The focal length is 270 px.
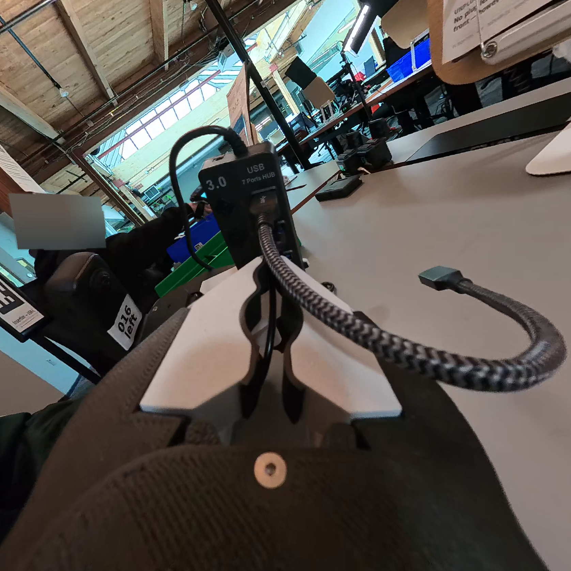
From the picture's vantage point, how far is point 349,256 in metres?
0.415

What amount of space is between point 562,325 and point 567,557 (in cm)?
12.4

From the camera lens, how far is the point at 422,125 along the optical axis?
7.328 feet

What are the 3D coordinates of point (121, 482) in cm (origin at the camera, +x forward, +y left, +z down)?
(4.7, 2.9, 3.4)

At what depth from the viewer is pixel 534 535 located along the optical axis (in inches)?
5.05

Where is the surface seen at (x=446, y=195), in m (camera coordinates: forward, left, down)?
(0.389, -0.221, -0.126)

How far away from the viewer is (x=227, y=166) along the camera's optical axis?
145 mm

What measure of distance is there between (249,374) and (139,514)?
34 mm

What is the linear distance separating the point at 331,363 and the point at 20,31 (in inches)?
195.66

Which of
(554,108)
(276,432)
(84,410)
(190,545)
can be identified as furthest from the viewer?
(554,108)

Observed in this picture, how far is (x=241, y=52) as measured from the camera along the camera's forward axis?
4.640 feet

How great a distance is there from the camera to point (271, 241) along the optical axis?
0.429 feet

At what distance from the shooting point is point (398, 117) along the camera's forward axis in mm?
2296

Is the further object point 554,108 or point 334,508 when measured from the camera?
point 554,108

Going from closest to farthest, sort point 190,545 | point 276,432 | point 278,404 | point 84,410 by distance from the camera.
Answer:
point 190,545 → point 84,410 → point 276,432 → point 278,404

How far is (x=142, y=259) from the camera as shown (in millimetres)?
885

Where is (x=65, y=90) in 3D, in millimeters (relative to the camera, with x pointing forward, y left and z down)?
(4118, 3509, -3109)

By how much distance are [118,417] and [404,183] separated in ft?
1.783

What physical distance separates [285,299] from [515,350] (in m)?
0.175

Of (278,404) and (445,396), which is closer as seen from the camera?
(445,396)

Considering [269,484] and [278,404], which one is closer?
[269,484]

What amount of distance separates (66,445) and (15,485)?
35.8cm

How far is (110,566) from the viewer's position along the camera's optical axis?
0.039 metres
